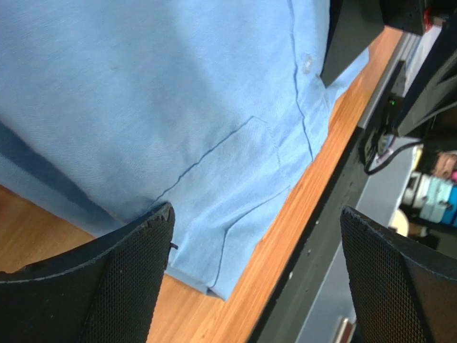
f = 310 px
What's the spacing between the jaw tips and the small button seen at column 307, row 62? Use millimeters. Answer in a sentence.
I'd put it at 131 millimeters.
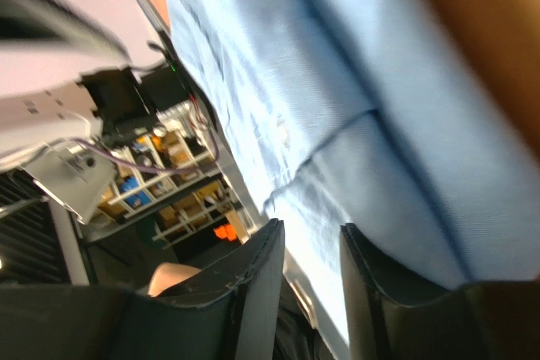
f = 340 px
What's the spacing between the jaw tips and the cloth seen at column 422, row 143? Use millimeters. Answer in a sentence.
I'd put it at 68 millimeters.
